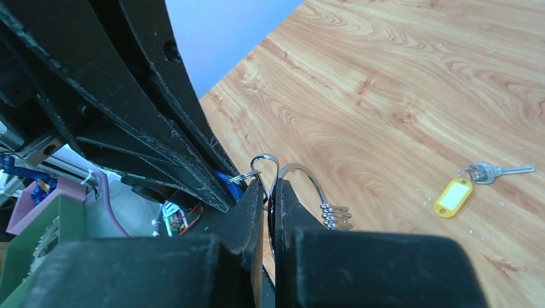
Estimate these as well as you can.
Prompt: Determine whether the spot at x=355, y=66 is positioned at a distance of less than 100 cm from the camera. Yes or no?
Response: yes

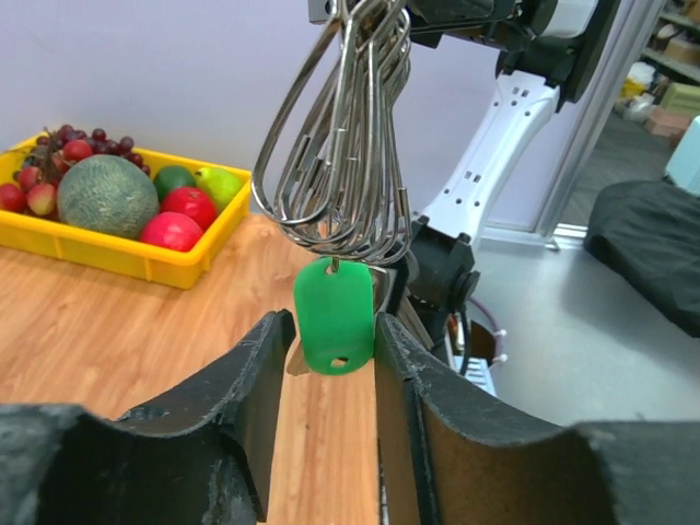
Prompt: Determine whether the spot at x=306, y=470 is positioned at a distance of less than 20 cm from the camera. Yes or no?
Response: no

